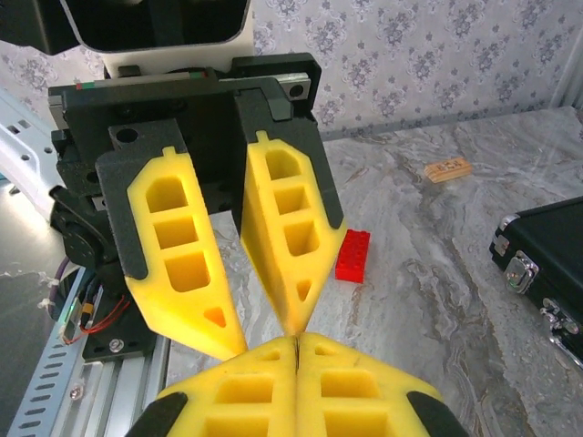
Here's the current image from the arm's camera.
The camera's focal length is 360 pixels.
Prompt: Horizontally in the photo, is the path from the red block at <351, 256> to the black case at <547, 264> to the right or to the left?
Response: right

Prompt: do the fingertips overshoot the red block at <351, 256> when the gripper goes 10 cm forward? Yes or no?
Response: no

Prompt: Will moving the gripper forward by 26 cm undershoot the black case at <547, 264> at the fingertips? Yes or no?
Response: no

